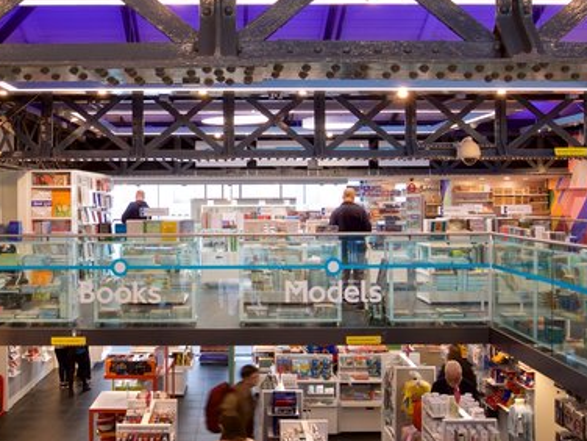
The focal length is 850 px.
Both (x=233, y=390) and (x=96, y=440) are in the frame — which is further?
(x=96, y=440)

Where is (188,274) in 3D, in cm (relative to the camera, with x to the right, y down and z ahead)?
(-130, 66, 1025)

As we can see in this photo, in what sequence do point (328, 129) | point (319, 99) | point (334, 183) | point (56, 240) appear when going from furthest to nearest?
point (334, 183)
point (328, 129)
point (319, 99)
point (56, 240)

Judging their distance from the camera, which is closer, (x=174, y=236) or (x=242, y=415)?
(x=242, y=415)

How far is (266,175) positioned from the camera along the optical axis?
16.4 metres

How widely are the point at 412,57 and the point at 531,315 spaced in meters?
5.96

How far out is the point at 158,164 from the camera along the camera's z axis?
16096 mm

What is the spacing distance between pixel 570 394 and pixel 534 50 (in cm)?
698

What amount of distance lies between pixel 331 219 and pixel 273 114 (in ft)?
5.52

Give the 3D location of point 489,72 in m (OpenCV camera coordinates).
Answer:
(0.85, -0.64, 3.87)

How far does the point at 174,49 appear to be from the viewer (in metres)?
3.73

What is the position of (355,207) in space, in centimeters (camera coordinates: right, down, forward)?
(77, -15, 1109)

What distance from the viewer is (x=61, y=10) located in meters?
9.82

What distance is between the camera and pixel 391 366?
11837 millimetres

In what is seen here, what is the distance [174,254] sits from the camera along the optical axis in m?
10.2

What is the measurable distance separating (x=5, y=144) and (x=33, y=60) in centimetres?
901

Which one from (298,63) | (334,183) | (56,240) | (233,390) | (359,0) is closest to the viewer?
(298,63)

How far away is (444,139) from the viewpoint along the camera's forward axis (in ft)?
53.2

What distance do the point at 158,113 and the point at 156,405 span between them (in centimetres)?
838

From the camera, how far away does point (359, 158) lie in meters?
12.7

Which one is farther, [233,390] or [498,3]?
[233,390]

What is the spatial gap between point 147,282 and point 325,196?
15.3 meters

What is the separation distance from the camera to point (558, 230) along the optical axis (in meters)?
16.4
